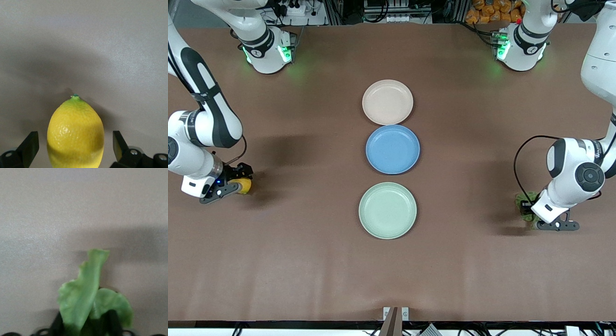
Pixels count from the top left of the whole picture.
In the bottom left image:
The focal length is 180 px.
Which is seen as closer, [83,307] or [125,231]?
[83,307]

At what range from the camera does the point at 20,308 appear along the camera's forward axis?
159 mm

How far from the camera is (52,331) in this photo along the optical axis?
12.2cm

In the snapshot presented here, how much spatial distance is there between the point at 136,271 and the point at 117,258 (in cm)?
2.0

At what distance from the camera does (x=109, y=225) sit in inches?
5.76

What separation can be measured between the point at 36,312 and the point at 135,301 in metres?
0.09

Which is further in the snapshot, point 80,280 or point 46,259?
point 46,259

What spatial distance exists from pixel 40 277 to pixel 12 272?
0.99 inches

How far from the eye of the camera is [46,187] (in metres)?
0.15

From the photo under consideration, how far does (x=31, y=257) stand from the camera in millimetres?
155

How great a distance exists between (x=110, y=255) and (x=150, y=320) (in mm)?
67

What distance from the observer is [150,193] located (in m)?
0.14

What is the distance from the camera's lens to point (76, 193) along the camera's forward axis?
14.8cm

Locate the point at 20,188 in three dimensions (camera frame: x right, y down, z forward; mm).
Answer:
(-53, -53, 153)

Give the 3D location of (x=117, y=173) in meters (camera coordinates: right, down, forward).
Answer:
(0.028, -0.064, 0.143)

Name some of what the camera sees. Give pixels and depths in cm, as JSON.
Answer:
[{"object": "lettuce", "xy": [89, 301], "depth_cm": 12.4}]

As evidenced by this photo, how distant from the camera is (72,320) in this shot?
0.12 meters
